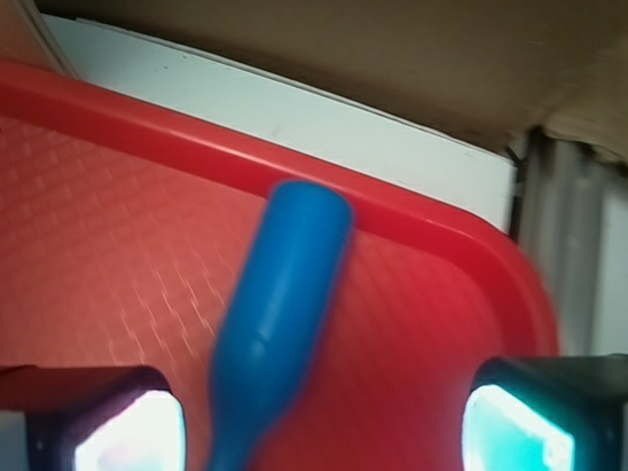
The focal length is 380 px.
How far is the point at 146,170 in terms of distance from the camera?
0.508ft

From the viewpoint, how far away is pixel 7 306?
133mm

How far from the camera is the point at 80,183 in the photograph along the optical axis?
0.149 meters

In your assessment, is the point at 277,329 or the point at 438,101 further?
the point at 438,101

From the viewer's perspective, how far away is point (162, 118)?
145 millimetres

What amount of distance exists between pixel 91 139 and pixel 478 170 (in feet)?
0.570

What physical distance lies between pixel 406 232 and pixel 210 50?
12.1 centimetres

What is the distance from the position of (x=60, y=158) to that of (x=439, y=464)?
0.649 feet

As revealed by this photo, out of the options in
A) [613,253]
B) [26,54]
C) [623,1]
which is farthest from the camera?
[613,253]

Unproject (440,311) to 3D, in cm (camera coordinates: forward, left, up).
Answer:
(15.9, -5.4, -3.2)

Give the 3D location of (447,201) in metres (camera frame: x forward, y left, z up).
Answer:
(0.175, -0.062, 0.016)

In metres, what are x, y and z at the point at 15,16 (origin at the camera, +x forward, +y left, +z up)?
(0.125, 0.107, 0.079)

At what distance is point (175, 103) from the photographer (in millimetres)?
166

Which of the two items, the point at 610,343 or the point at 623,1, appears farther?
the point at 610,343

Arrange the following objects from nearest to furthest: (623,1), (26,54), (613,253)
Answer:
(623,1) < (26,54) < (613,253)

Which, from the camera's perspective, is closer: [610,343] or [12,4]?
[12,4]

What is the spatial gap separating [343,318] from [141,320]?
78 millimetres

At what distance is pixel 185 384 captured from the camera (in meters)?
0.136

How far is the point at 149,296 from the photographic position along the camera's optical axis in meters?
0.143

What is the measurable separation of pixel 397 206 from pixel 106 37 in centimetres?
15.1

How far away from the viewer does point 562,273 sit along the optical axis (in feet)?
0.547

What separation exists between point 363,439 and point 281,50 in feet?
0.541

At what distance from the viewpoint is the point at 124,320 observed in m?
0.139
